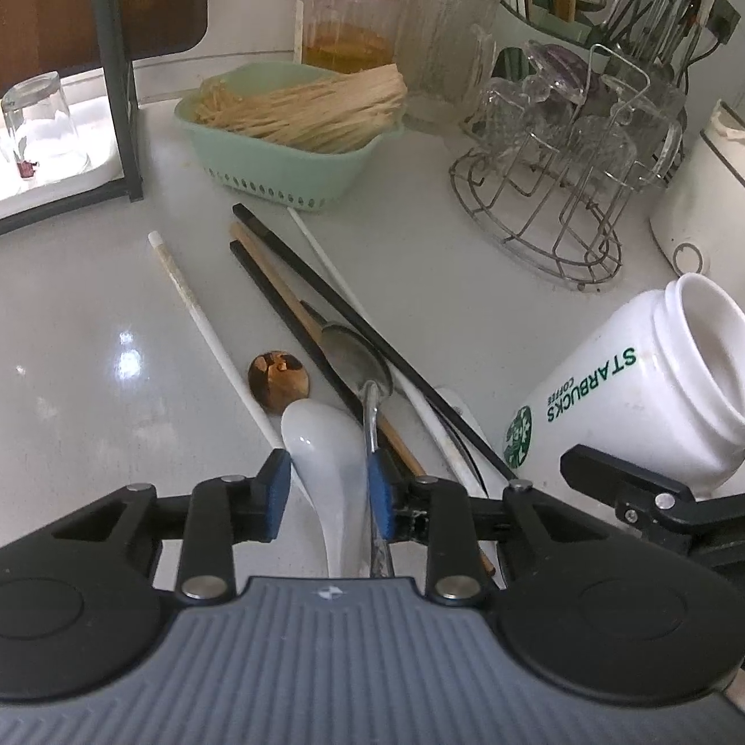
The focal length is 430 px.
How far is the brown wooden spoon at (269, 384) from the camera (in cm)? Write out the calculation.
Actual span ≈ 2.9 cm
Edges: (252, 396), (301, 364)
Span in the image = √((301 − 252)² + (396 − 364)²) = 59 px
Depth = focal length × actual span / span in the image = 430 × 2.9 / 59 = 21.1 cm
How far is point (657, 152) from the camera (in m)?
0.293
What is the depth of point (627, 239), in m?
0.344
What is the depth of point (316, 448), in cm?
16.1
